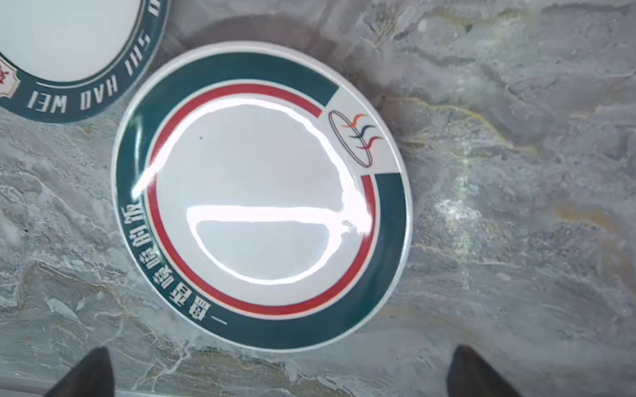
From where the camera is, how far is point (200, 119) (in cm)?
22.6

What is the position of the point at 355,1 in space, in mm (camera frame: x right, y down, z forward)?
(19, -96, 196)

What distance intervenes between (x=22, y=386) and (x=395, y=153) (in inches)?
15.35

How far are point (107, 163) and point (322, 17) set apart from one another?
6.69 inches

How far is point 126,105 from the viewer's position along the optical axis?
23.6 centimetres

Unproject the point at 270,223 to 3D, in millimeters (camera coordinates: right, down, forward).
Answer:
(-31, 13, 247)

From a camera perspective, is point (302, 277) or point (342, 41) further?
point (302, 277)

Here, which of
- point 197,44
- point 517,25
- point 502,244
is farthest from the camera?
point 502,244

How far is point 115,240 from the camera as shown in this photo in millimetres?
276

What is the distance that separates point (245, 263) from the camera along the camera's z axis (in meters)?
0.260

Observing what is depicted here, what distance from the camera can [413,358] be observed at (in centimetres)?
27.5

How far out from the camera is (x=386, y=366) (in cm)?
28.0

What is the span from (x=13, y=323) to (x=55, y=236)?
4.17 inches

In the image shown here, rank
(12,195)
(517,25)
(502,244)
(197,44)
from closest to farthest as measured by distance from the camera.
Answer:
(517,25) → (197,44) → (502,244) → (12,195)

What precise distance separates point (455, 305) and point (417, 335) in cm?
3.1

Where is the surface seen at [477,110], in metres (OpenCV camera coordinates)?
(0.081, -0.044, 0.210)

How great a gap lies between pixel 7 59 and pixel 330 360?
0.934 ft

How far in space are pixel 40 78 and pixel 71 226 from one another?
0.104 meters

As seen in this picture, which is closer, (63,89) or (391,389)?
(63,89)

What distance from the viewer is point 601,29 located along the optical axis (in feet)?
0.620

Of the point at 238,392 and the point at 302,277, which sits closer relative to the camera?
the point at 302,277

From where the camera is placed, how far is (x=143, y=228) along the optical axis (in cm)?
25.2

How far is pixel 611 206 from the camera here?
0.220m
